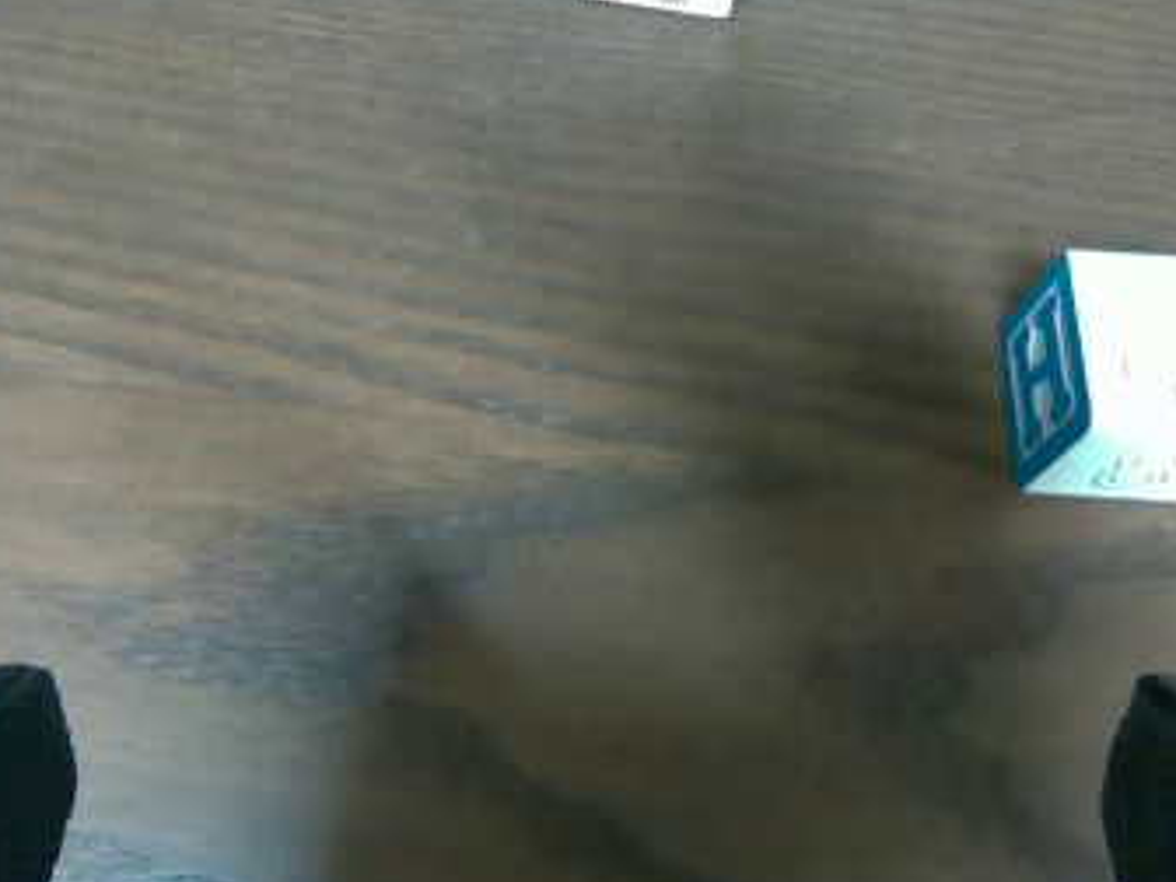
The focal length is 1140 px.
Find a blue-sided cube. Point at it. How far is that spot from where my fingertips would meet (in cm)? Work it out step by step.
Where the fingertips would meet: pixel (566, 734), depth ~ 9.5 cm
Blue-sided cube: pixel (1041, 344), depth ~ 17.9 cm
Forward = object depth - fingertip depth = 17.9 - 9.5 = 8.4 cm
Right of the fingertips ~ 7.4 cm
Down from the fingertips ~ -3.2 cm
Straight-line distance = sqrt(forward**2 + right**2 + down**2) = sqrt(8.4**2 + 7.4**2 + (-3.2)**2) = 11.6 cm
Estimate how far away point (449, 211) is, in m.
0.208
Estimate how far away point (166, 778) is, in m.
0.168
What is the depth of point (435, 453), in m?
0.189
